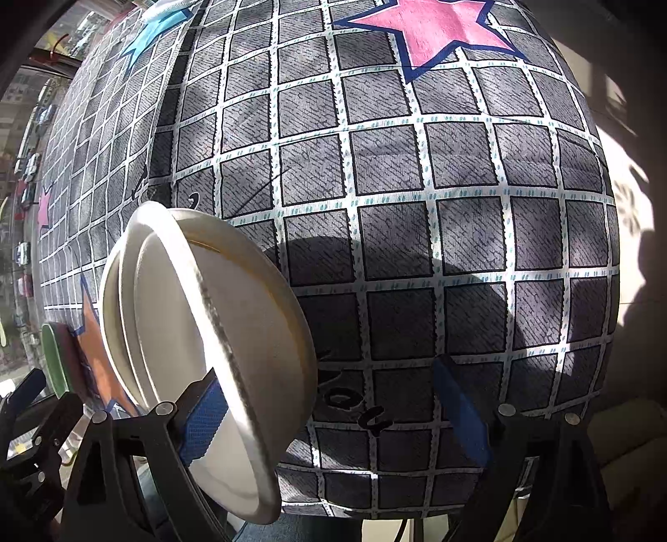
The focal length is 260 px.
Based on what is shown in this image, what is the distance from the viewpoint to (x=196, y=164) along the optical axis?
0.133 m

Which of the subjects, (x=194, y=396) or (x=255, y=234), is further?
(x=255, y=234)

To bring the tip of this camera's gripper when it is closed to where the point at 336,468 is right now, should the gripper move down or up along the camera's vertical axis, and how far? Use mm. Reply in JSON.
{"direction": "down", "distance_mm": 88}

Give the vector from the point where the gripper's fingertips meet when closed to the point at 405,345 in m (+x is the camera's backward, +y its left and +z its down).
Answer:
(0.005, -0.034, -0.006)

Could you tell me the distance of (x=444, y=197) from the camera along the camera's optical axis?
110 mm

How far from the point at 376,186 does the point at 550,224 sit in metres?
0.094

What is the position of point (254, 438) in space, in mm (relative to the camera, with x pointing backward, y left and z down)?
(-56, 21, 40)

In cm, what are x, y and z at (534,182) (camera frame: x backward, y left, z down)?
(-9.3, -10.1, -5.2)

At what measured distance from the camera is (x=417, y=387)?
0.125 m

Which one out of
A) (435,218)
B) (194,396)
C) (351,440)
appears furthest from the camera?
(351,440)

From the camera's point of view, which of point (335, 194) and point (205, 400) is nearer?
point (205, 400)

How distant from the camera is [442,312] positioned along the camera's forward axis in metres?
0.118

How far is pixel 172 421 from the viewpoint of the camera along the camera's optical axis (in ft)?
0.202

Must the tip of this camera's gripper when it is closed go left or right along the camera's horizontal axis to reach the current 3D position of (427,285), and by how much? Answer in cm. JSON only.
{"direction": "right", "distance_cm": 4.3}

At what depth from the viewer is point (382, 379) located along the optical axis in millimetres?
129

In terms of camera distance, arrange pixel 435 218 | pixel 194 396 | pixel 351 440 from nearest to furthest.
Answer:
pixel 194 396, pixel 435 218, pixel 351 440

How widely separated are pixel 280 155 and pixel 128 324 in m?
0.131

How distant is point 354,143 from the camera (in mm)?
115

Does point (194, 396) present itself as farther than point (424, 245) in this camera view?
No

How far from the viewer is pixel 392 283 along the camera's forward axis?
4.78 inches

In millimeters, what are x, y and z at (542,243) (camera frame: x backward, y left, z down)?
(-97, -103, -21)

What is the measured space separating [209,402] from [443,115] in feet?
0.542

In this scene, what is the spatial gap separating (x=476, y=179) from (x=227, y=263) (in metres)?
0.116

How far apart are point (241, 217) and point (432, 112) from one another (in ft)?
0.381

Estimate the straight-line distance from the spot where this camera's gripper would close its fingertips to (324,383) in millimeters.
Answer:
21

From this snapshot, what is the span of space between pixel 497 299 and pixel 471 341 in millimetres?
25

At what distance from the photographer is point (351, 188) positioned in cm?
11.9
